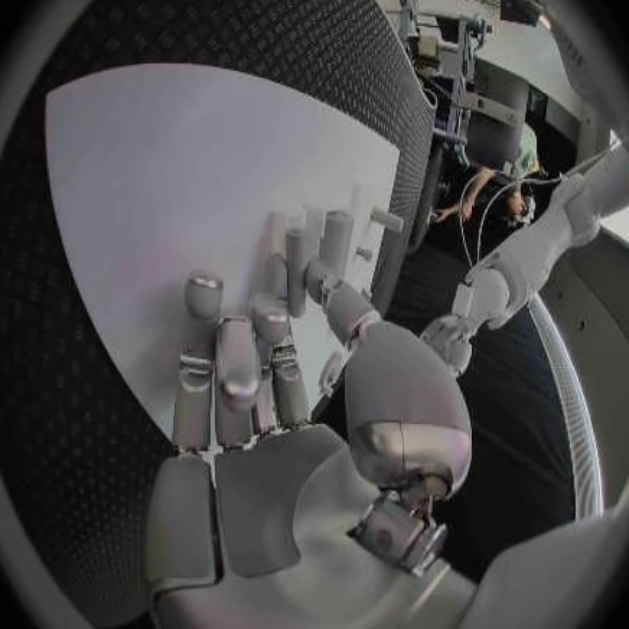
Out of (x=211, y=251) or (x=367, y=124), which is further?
(x=367, y=124)

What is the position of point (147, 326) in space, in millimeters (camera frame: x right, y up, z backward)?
(-87, -5, -78)

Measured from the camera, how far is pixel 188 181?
0.233 feet

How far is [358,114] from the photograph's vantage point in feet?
0.50

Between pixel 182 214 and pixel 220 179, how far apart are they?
0.02 meters

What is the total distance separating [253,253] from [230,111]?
0.231 ft

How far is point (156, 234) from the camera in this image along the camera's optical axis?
0.07 meters

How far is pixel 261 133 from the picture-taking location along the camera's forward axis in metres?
0.09

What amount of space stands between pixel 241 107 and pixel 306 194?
0.07 meters

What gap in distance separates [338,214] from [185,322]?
4.89 inches

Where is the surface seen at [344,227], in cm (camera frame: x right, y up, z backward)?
(2.3, 5.4, -14.3)

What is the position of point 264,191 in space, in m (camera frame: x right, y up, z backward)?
(-0.031, 0.062, -0.109)

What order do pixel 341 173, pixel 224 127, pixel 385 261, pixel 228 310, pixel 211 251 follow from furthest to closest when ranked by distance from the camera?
pixel 385 261
pixel 341 173
pixel 228 310
pixel 211 251
pixel 224 127

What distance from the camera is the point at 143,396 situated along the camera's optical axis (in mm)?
85

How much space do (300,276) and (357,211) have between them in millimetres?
124

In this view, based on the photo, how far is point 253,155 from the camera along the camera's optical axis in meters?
0.09

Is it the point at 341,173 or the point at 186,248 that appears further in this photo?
the point at 341,173

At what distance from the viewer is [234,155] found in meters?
0.08

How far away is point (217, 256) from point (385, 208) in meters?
0.29

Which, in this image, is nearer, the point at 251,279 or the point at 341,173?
the point at 251,279

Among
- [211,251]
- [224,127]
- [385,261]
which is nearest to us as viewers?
[224,127]

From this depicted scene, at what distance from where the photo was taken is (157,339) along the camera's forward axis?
85mm

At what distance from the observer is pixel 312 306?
208mm
